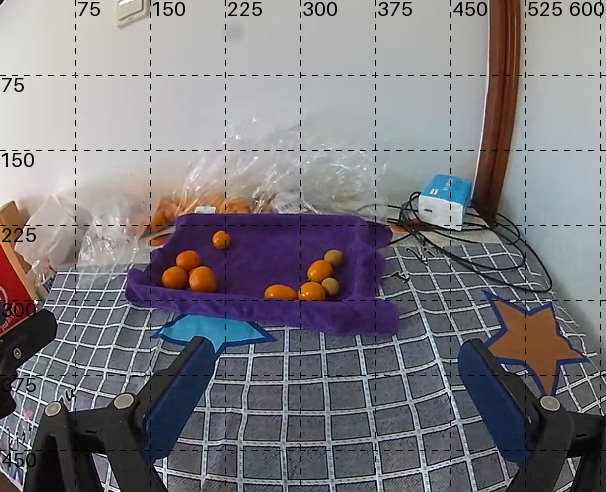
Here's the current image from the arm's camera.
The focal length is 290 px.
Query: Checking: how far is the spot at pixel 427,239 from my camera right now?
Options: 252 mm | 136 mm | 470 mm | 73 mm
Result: 470 mm
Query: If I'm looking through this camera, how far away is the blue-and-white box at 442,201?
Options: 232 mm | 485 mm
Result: 485 mm
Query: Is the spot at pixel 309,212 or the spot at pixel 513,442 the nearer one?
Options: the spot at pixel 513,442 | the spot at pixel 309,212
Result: the spot at pixel 513,442
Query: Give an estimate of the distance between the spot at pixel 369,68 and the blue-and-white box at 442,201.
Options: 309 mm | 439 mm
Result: 309 mm
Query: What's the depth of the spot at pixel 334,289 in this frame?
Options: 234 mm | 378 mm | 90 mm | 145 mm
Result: 378 mm
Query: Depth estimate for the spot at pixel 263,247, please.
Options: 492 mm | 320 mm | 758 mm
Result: 492 mm
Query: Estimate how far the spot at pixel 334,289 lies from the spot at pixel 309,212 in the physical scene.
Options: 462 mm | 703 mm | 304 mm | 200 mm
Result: 200 mm
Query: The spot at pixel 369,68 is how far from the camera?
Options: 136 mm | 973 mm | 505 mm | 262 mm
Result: 505 mm
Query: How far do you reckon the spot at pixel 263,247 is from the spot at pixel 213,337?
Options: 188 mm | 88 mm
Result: 188 mm
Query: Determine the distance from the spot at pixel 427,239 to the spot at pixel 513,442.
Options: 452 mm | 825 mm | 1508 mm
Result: 452 mm
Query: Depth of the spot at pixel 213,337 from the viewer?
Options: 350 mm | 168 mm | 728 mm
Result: 350 mm
